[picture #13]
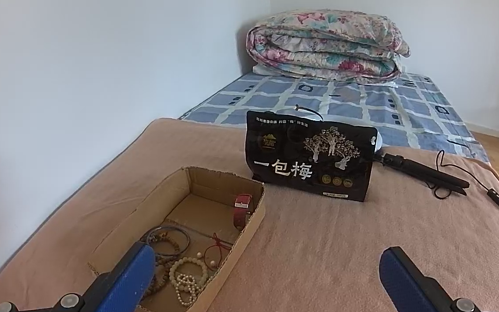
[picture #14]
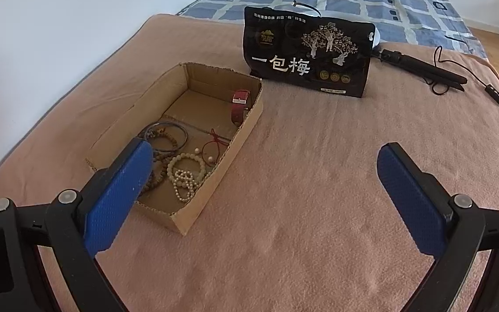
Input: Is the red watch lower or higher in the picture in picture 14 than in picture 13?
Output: higher
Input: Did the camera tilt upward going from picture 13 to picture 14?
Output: no
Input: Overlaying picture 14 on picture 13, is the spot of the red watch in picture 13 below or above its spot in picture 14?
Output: below
